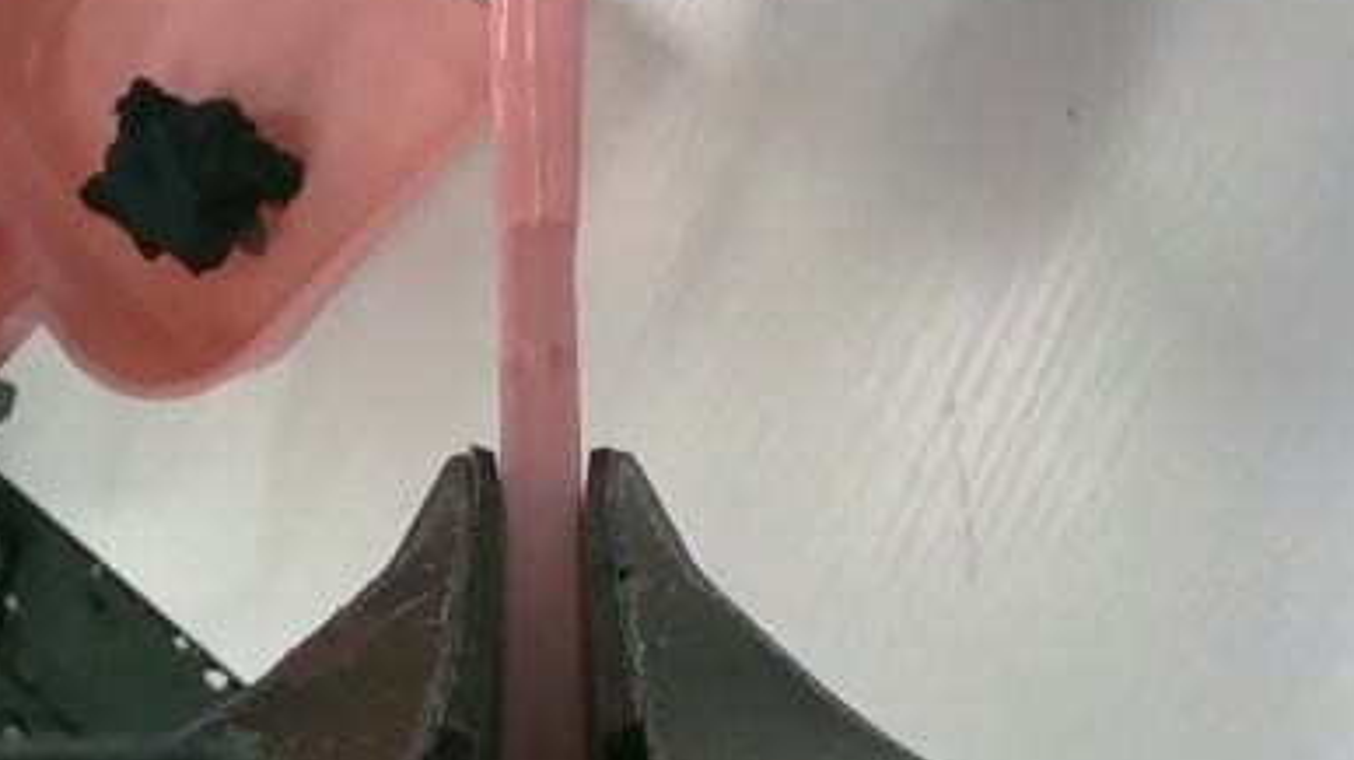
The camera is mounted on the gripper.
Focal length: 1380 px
If this photo were rotated 90 degrees clockwise, would the dustpan end up nearer the top or bottom?
[1] bottom
[2] top
Answer: 2
Would the dustpan be in the half of this photo touching the neighbouring image if the neighbour went on the right?
[1] yes
[2] no
Answer: 2
